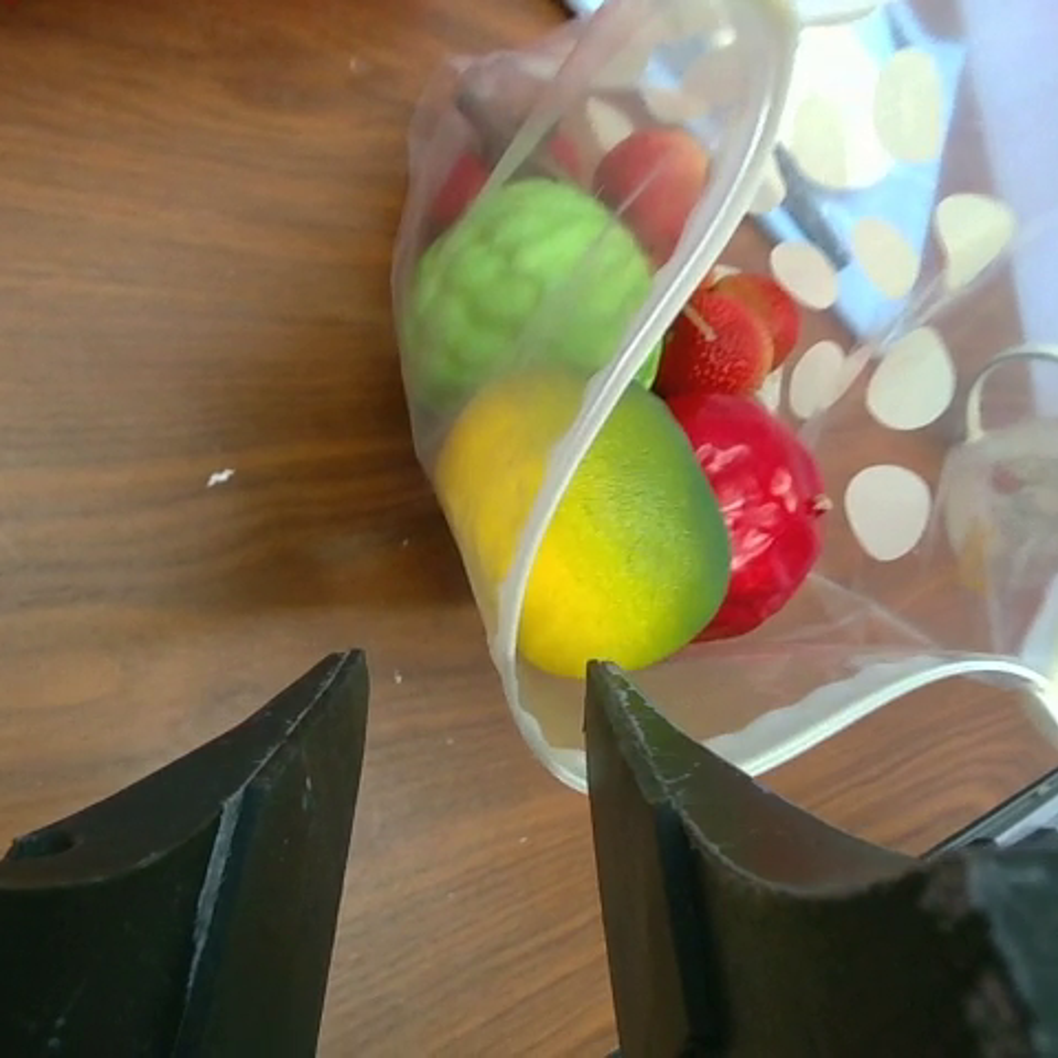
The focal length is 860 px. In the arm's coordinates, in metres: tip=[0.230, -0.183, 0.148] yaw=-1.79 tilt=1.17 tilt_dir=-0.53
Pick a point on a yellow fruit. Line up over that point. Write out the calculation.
Yellow fruit: at (627, 583)
Spot straight below the gripper: (216, 700)
Gap right in the image ≈ 0.043 m
Gap up in the image ≈ 0.023 m
Image right, in the arm's axes = (cos(yaw), sin(yaw)) = (cos(-1.79), sin(-1.79)) = (-0.217, -0.976)
Image up, in the arm's axes = (-sin(yaw), cos(yaw)) = (0.976, -0.217)
Move = gap right × image right + gap up × image up = 0.043 × (-0.217, -0.976) + 0.023 × (0.976, -0.217) = (0.013, -0.047) m
Goal = tip + move = (0.230, -0.183) + (0.013, -0.047) = (0.243, -0.230) m
Distance to move = √(0.013² + (-0.047)²) = 0.049 m
Lined up already (within 0.02 m)? 0.049 ≥ 0.02, so no
